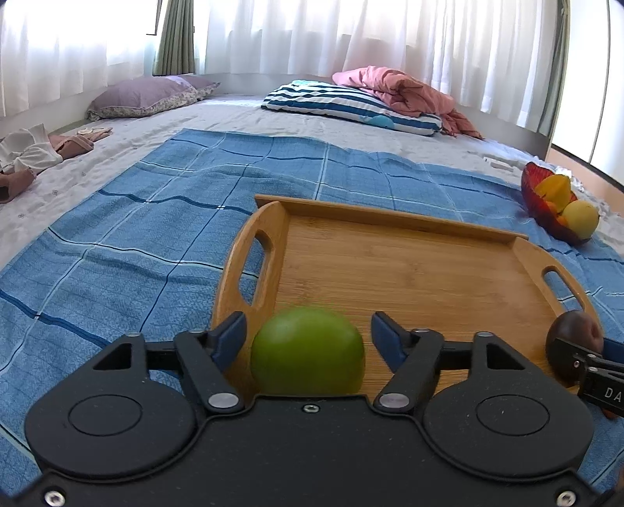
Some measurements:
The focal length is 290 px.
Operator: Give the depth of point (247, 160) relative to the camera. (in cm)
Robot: 47.7 cm
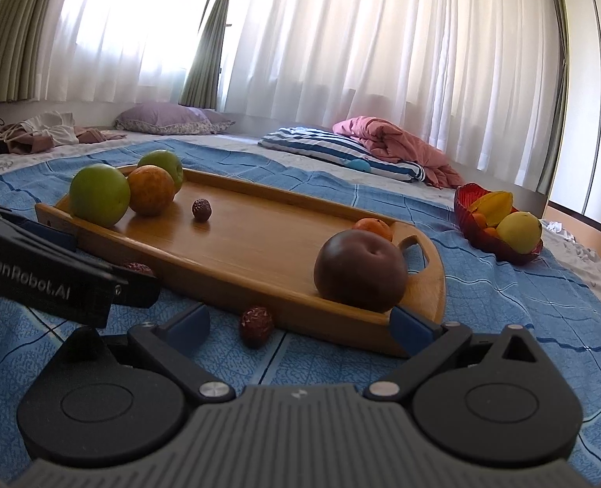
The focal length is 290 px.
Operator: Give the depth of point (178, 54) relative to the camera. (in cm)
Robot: 139.2 cm
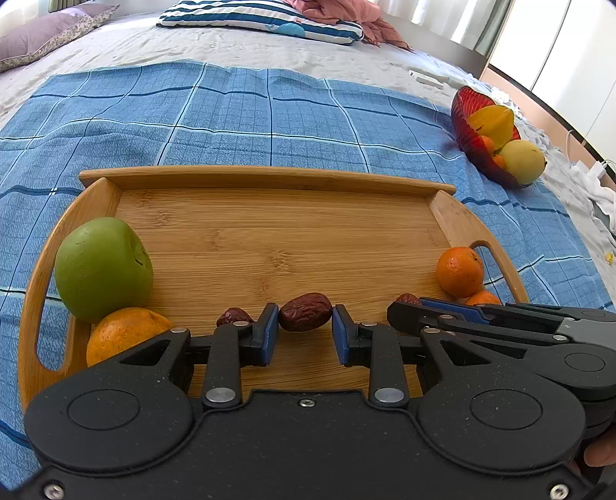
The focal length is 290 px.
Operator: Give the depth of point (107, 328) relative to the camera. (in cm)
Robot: 9.8 cm
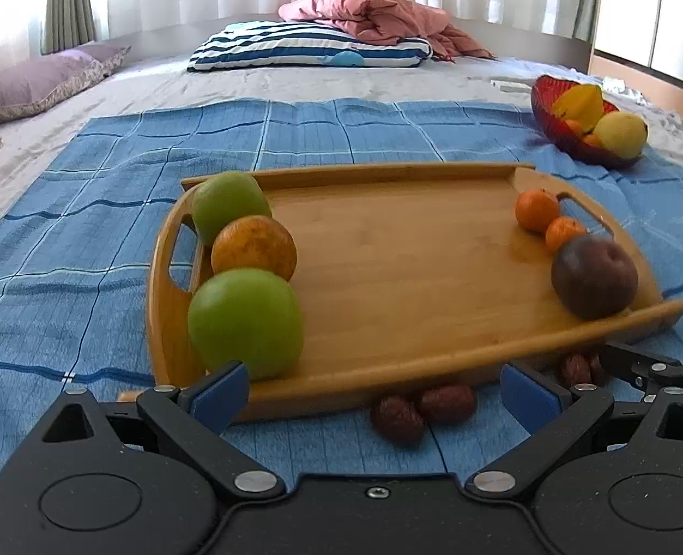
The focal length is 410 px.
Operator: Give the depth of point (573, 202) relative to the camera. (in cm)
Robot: 36.1 cm
